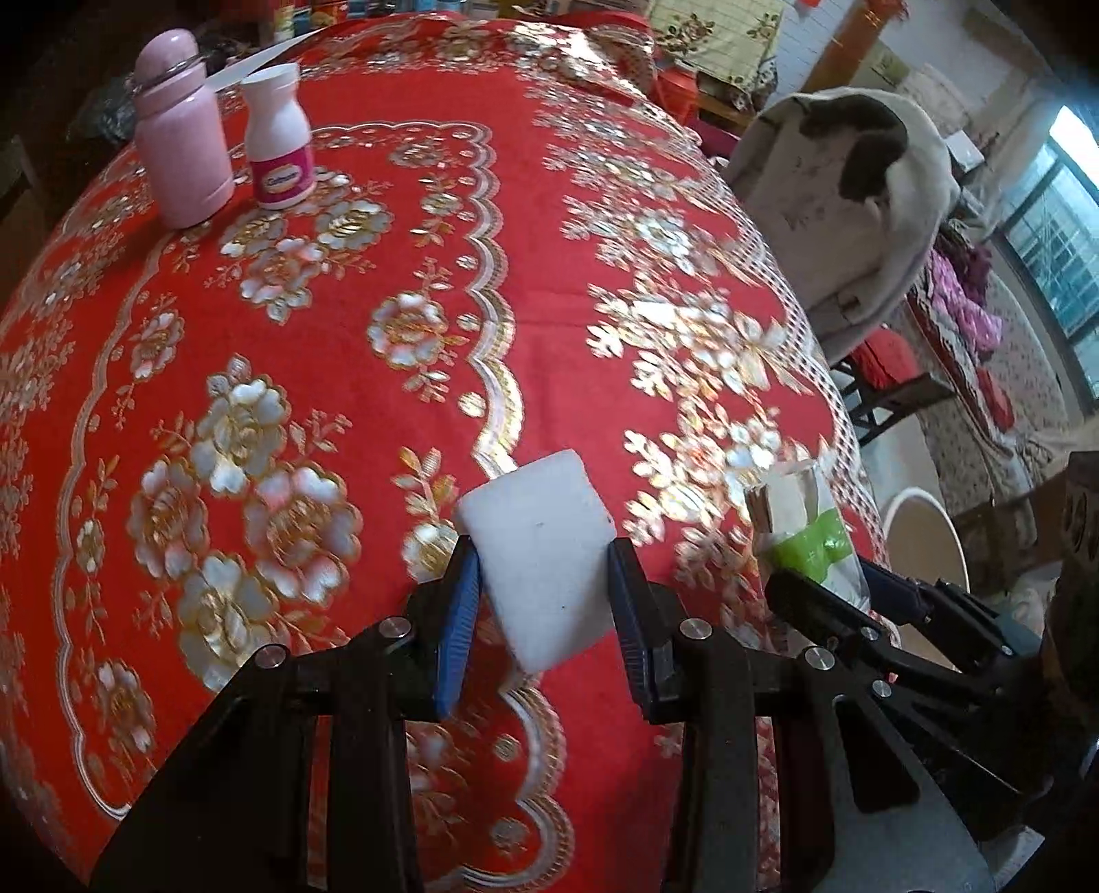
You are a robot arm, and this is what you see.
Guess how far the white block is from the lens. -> From the lens, the white block is about 0.109 m away.
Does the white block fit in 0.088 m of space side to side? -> yes
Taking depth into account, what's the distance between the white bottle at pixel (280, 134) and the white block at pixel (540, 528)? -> The white bottle at pixel (280, 134) and the white block at pixel (540, 528) are 0.291 m apart.
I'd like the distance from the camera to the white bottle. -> Looking through the camera, the white bottle is about 0.177 m away.
